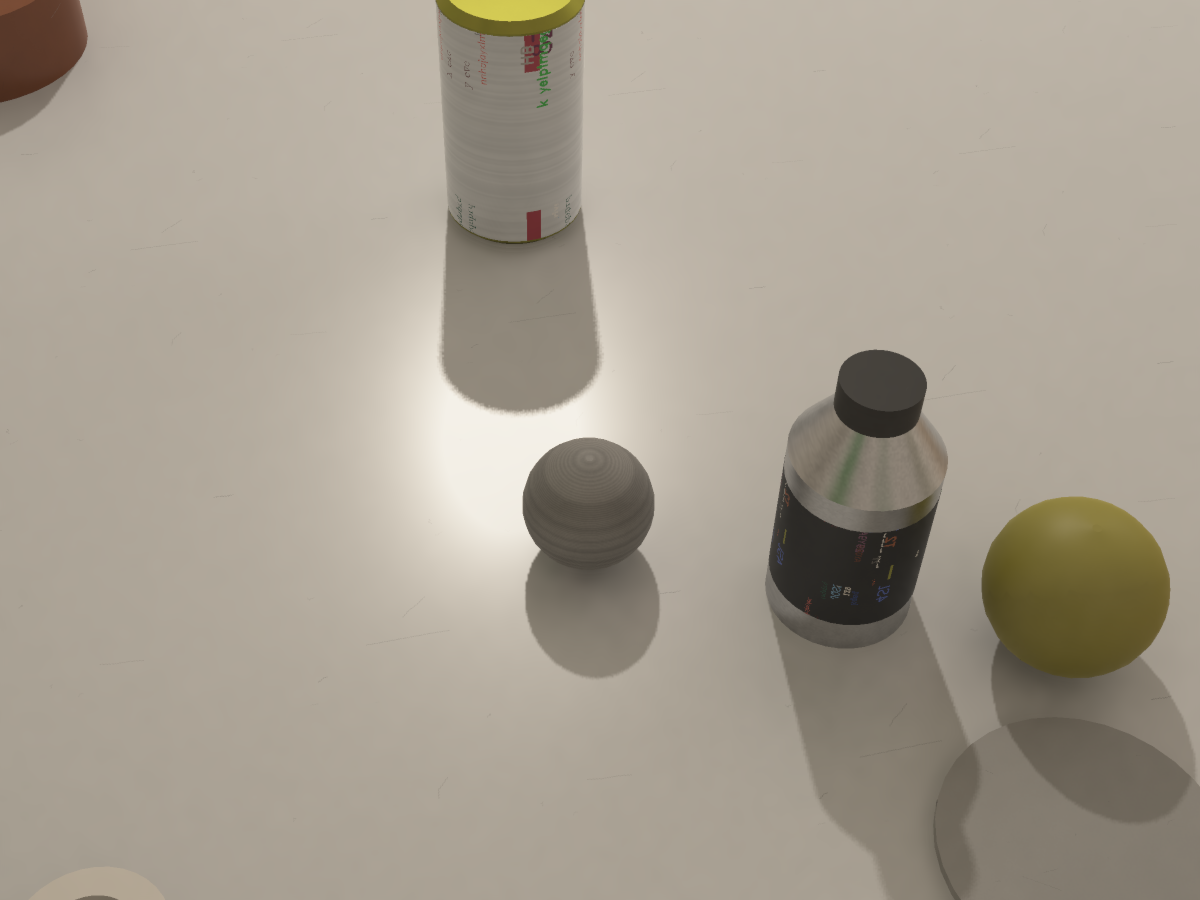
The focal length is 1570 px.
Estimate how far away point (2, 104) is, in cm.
82.8
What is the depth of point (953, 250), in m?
0.764
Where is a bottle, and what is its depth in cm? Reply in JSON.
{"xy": [856, 505], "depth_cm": 54.2}
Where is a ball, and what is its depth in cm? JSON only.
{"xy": [1075, 587], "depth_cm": 54.8}
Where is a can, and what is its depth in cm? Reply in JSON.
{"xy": [512, 114], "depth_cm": 70.0}
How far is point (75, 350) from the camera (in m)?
0.702
